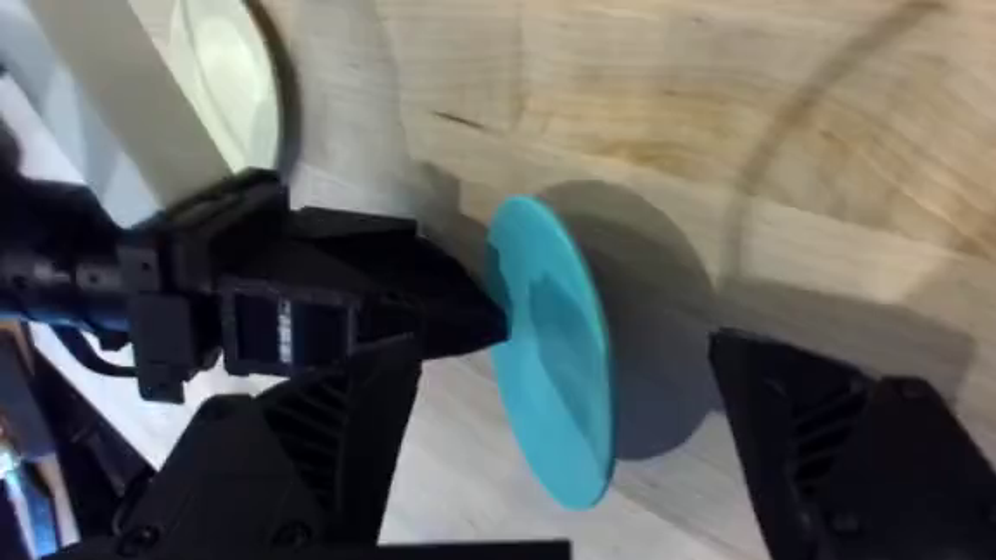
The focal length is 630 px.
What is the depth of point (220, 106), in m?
0.374
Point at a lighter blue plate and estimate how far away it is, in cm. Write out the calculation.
Position in the image: (550, 360)
Edges: (540, 202), (564, 506)
Apparent size = sqrt((564 - 540)^2 + (506 - 202)^2) = 305 px
Physical size ≈ 11.0 cm
Distance from the camera = focal length * physical size / apparent size = 630 * 11.0 / 305 = 22.7 cm
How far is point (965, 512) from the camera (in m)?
0.107
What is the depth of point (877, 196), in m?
0.175
